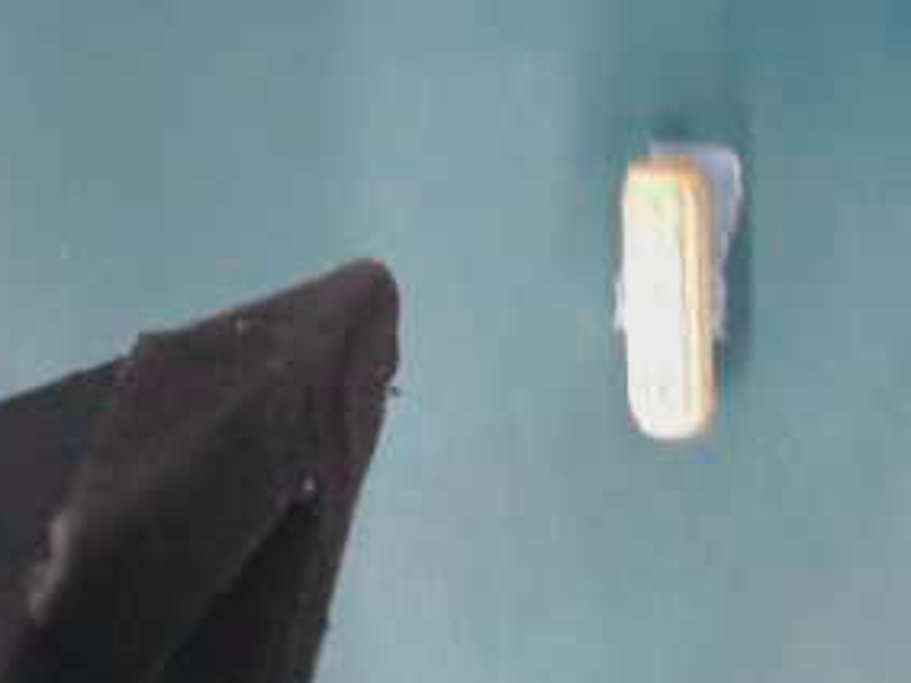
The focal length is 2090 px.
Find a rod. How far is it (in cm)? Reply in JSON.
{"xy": [671, 291], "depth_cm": 18.4}
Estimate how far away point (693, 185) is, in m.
0.18
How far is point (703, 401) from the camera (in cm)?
18.7
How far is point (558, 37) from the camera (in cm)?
18.5
